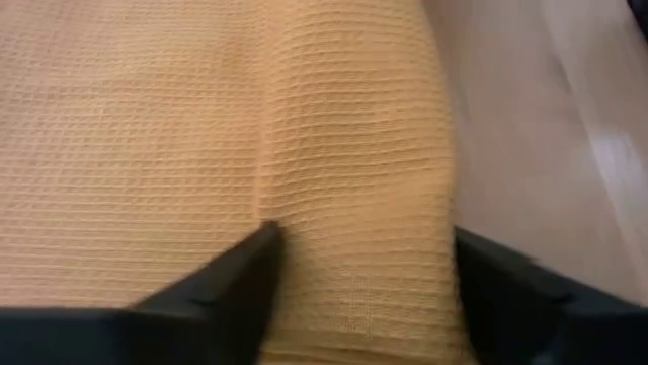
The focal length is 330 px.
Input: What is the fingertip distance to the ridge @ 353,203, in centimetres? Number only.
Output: 1.7
